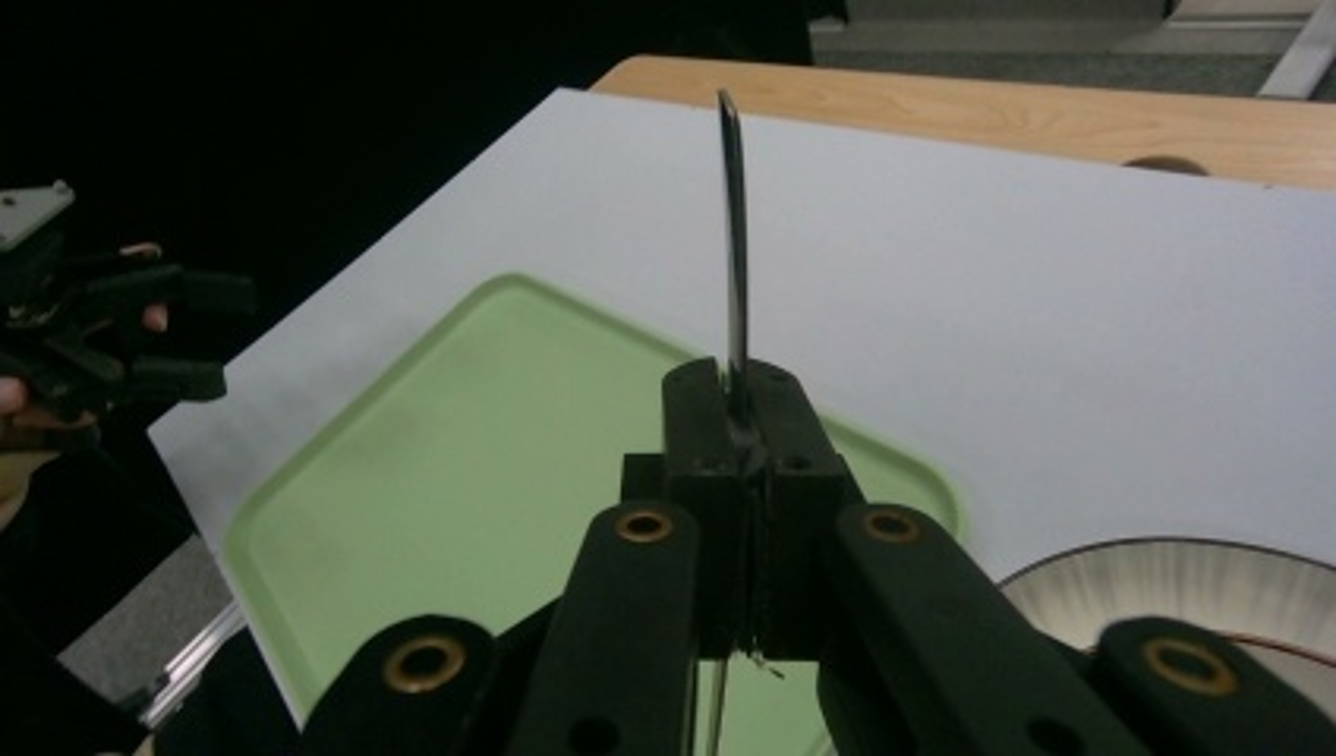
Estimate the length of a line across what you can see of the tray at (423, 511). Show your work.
True size ≈ 27.3 cm
Edge pixels: (271, 666), (637, 329)
Apparent size = sqrt((637 - 271)^2 + (666 - 329)^2) = 498 px
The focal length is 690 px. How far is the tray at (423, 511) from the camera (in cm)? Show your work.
Depth = focal length * true size / apparent size = 690 * 27.3 / 498 = 37.8 cm
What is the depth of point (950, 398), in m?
0.329
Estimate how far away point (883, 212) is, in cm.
42.5
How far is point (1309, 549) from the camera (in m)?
0.241
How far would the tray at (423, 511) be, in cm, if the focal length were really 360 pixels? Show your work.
Depth = focal length * true size / apparent size = 360 * 27.3 / 498 = 19.7 cm
